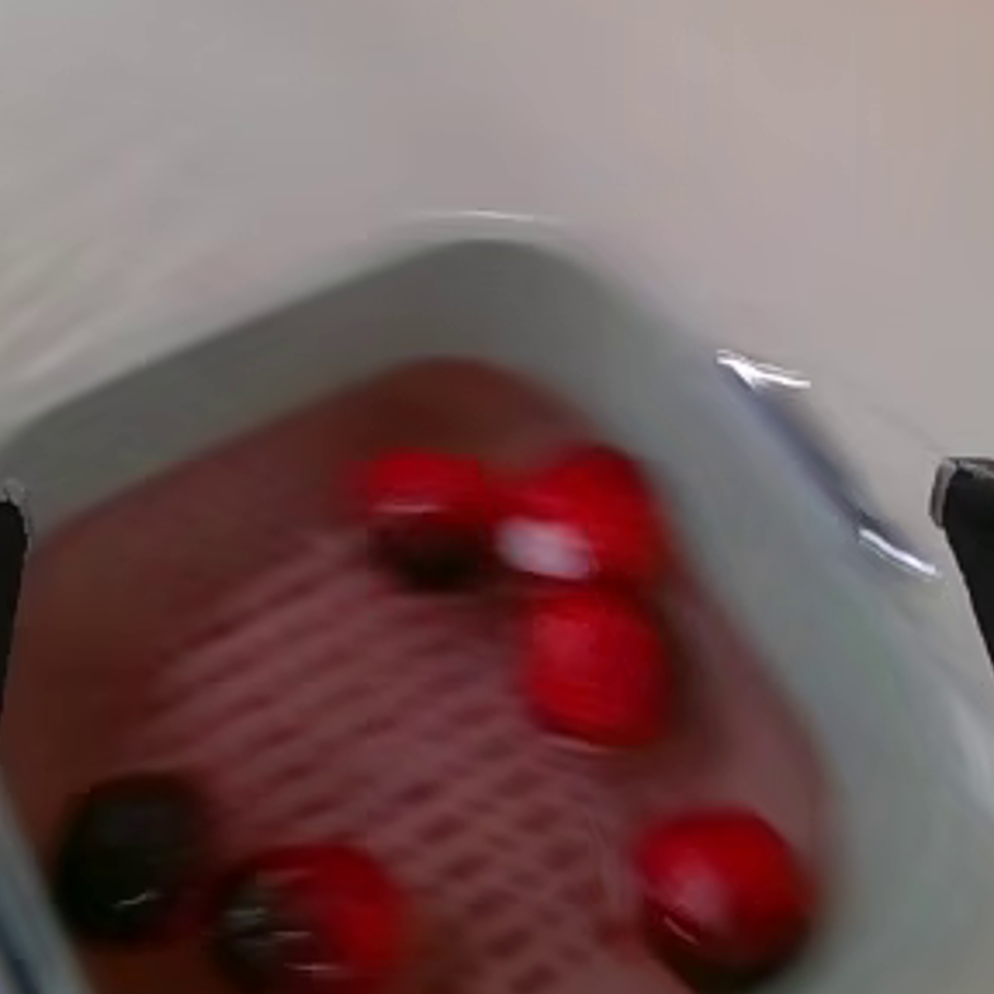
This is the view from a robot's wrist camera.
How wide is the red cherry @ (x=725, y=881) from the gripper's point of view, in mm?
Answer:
Something like 28 millimetres.
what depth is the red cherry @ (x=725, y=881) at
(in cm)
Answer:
Estimated at 22.0 centimetres.
